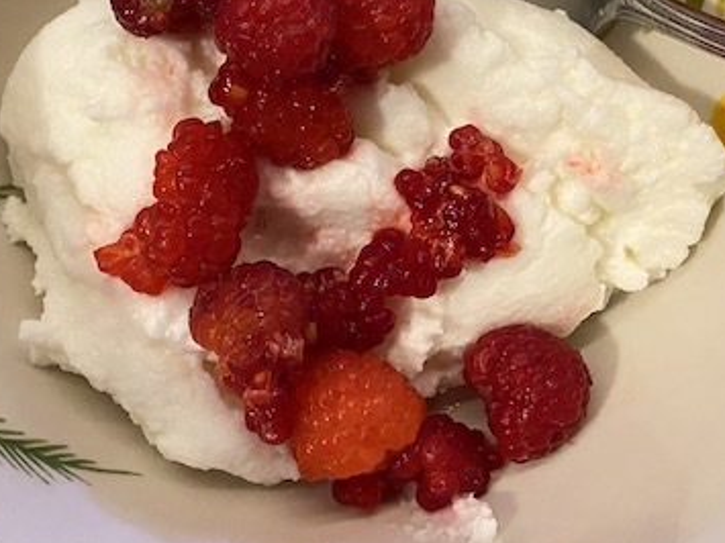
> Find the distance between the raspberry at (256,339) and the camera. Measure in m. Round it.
Around 0.23 meters.
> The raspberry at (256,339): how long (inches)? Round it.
Estimated 1 inch.
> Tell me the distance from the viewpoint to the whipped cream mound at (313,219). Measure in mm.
Roughly 248 millimeters from the viewpoint.
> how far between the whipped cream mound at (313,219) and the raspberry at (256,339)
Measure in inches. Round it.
Close to 1 inch.
